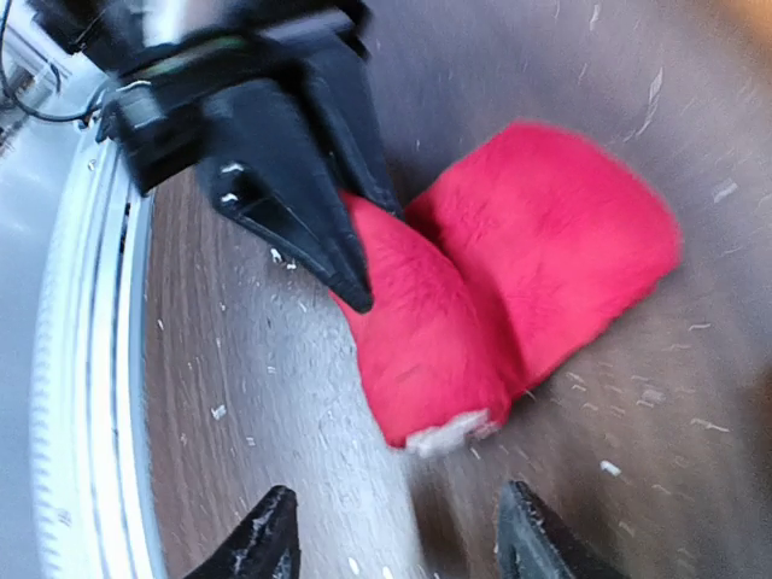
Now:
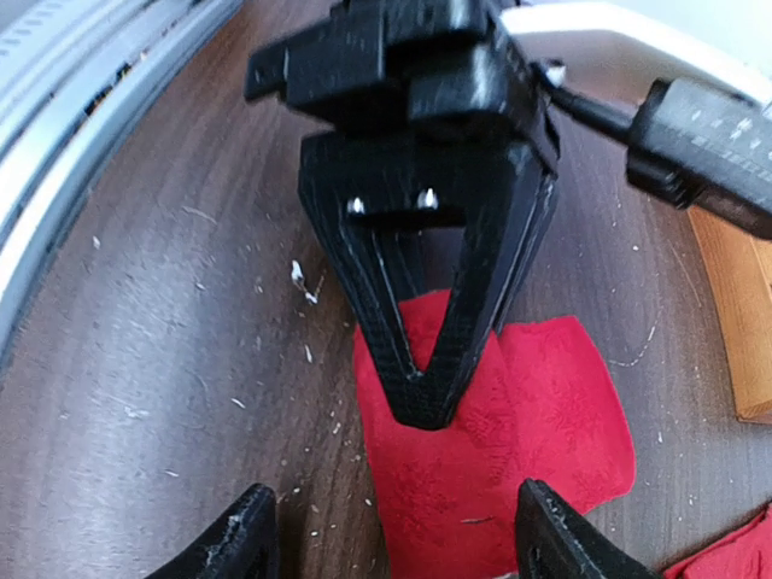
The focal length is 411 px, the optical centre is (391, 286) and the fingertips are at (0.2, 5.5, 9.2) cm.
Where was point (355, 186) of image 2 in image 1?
[216, 188]
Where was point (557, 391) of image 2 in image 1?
[530, 200]
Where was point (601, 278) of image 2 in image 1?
[562, 71]
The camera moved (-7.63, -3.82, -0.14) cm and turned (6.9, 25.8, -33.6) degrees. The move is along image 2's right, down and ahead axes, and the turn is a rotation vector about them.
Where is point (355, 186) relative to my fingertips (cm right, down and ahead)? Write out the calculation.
Match in image 1: (216, 188)
Lens distortion: large, but it mostly cancels out here
With the camera's turn undone = (216, 188) rotated by (-6.9, -25.8, 33.6) degrees = (61, 52)
Shift in x = 61 - 355 = -294 px
Pixels from centre = 61 - 391 = -330 px
Depth = (focal length · move right - pixels from centre · move ahead) / shift = (411 · (-7.63) - (-330) · (-0.14)) / (-294) = (-3135.93 - 46.2) / (-294) = -3182.13 / (-294) = 10.8 cm
Right of the camera = (x - centre x) · depth / focal length = (355 - 391) · 10.8 / 411 = -0.9 cm
Down from the camera = (y - centre y) · depth / focal length = (186 - 286) · 10.8 / 411 = -2.6 cm
Offset = (right, down, depth) - fingertips = (-0.9, -2.6, 10.8) - (0.2, 5.5, 9.2) = (-1.1, -8.1, 1.6) cm
Would the fingertips close on that exact spot? no
